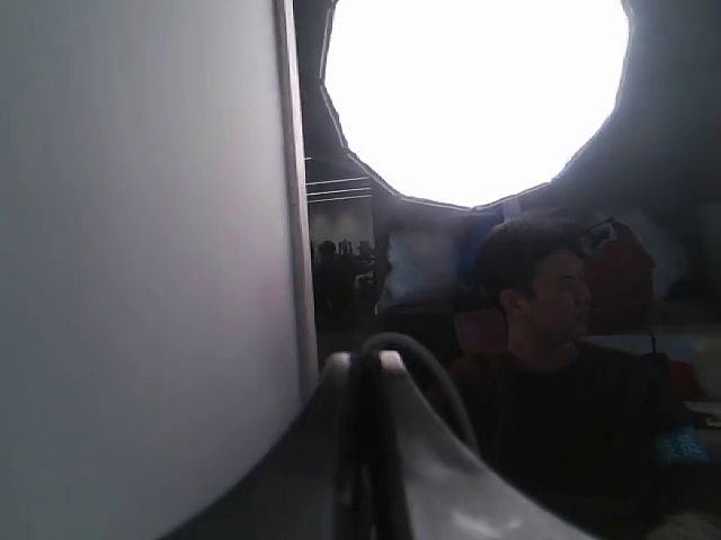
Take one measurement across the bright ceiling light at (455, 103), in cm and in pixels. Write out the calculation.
True size ~ 79.5 cm
Edge pixels: (332, 103), (613, 103)
Size in the image = 613 - 332 = 281 px
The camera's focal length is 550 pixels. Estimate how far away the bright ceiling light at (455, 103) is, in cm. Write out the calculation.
Depth = focal length * true size / size in the image = 550 * 79.5 / 281 = 155.6 cm
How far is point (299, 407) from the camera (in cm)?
139.7
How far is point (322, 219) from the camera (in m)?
4.285
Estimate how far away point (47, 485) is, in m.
0.662
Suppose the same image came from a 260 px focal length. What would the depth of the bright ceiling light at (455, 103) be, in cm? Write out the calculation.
Depth = focal length * true size / size in the image = 260 * 79.5 / 281 = 73.6 cm
